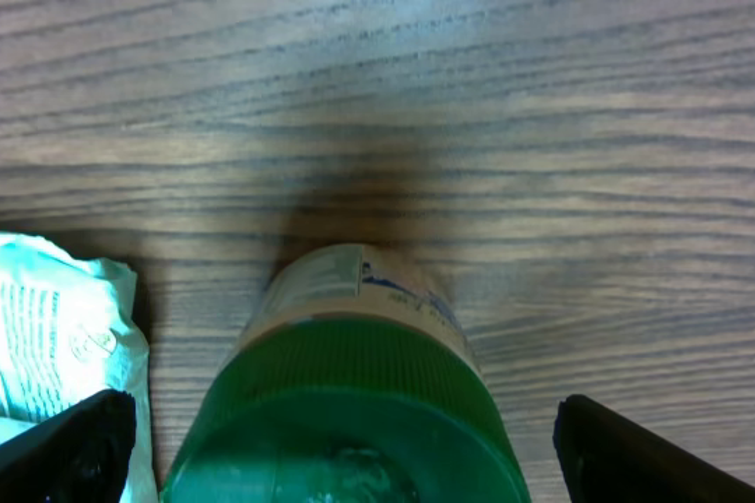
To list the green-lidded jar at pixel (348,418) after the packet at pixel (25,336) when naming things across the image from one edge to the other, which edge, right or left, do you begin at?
left
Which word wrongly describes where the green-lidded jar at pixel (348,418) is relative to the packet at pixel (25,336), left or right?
left
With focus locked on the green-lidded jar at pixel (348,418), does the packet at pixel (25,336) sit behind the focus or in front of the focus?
behind the focus
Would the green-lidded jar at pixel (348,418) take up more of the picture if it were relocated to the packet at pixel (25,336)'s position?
no
